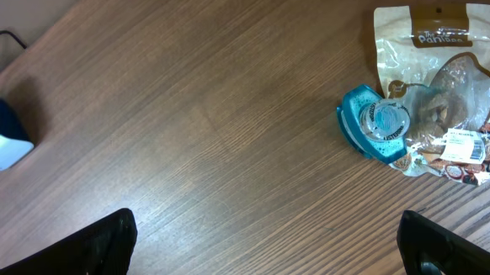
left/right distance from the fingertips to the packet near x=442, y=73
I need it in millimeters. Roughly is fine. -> 212 millimetres right
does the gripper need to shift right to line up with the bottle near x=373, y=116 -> yes
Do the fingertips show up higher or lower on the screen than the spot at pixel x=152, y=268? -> higher
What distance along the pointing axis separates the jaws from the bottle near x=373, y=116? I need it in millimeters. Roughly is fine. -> 117 millimetres
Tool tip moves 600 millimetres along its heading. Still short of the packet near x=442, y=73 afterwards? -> no
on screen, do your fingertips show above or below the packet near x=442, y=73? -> below
